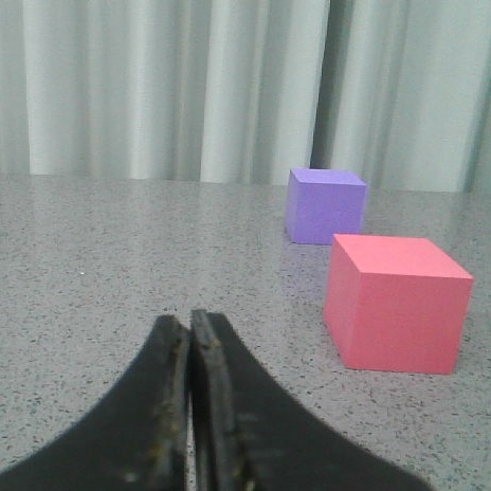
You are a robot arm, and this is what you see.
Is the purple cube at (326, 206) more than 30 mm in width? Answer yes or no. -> yes
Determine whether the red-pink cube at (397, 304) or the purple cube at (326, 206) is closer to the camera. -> the red-pink cube
